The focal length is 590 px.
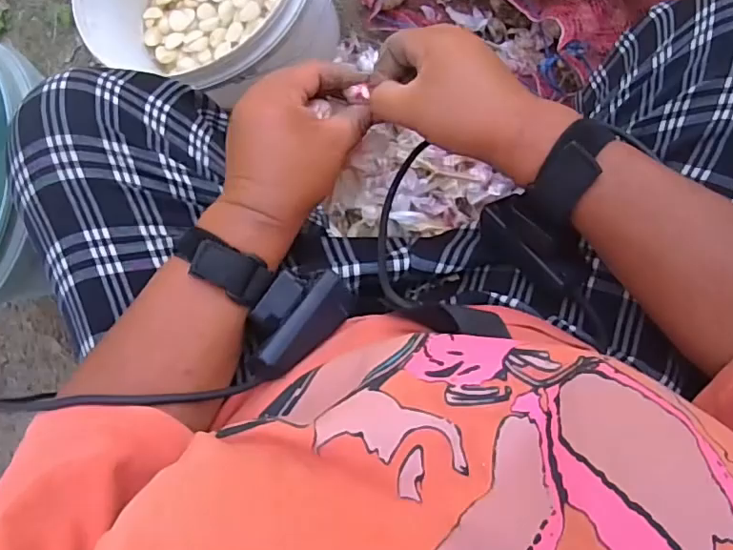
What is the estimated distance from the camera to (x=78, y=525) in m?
0.21

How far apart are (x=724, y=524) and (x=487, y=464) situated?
0.302 feet

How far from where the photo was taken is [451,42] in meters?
0.32

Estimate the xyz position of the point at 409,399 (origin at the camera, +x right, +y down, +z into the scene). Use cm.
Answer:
(1.7, 4.7, 22.1)

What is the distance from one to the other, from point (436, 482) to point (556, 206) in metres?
0.16

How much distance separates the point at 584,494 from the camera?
0.17 meters

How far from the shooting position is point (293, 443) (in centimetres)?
22.8

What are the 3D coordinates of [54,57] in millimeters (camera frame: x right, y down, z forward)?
(-486, -371, 811)

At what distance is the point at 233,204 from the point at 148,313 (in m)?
0.08

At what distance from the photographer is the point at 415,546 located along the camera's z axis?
0.19 meters

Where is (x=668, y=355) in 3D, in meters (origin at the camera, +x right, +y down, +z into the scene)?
(0.176, 0.041, 0.306)

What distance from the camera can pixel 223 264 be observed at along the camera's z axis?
0.31 metres

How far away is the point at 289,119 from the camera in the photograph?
32.1cm

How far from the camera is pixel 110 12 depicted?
22.76 inches

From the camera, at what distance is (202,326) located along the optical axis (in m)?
0.31
